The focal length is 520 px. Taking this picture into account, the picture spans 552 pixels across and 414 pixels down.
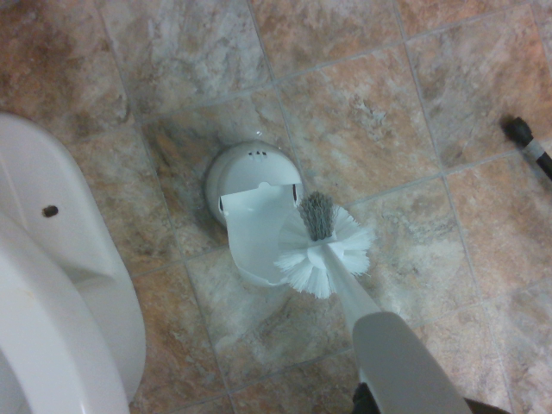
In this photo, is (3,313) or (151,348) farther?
(151,348)

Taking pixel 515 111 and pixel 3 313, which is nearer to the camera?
pixel 3 313

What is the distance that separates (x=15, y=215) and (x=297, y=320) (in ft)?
1.345

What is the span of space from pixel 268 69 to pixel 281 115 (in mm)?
66

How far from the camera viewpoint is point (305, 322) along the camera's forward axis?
29.76 inches

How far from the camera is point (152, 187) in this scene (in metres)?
0.731

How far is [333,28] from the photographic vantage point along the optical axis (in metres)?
0.740

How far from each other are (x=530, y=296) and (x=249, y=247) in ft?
1.469

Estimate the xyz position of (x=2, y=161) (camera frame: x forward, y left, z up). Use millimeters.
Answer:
(696, 363, 53)

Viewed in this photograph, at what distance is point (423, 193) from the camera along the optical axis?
0.762 metres

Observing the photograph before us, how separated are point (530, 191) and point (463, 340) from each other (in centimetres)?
24.0

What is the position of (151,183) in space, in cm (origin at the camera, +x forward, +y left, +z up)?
(73.0, 17.6, 2.6)

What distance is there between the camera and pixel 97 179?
2.377 ft

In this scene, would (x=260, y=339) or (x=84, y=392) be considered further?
(x=260, y=339)

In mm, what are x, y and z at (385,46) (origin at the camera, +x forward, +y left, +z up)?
(749, -154, 222)

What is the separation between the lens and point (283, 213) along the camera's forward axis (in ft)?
2.167

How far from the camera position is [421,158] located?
2.493 feet

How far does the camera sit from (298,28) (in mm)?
735

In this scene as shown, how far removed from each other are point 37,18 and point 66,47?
0.053 metres

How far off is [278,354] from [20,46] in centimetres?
55.2

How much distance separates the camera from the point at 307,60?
0.739m
